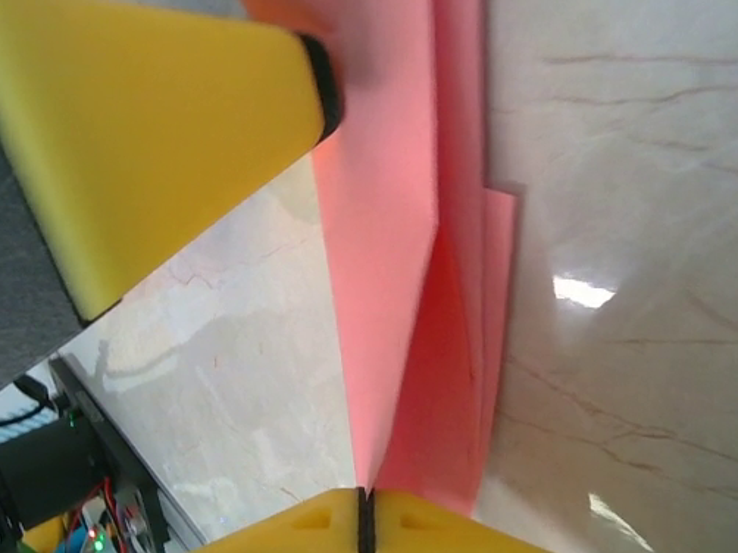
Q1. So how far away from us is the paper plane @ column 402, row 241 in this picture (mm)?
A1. It's 95 millimeters away.

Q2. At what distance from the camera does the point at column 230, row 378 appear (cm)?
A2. Roughly 18.1 centimeters from the viewpoint.

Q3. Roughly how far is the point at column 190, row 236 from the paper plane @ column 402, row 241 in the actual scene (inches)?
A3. Roughly 1.5 inches in a straight line.

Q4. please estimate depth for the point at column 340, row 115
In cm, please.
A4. About 9.2 centimeters from the camera.

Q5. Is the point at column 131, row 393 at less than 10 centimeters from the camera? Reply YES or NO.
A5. NO

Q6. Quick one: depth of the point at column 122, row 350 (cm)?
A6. About 28.4 centimeters from the camera.

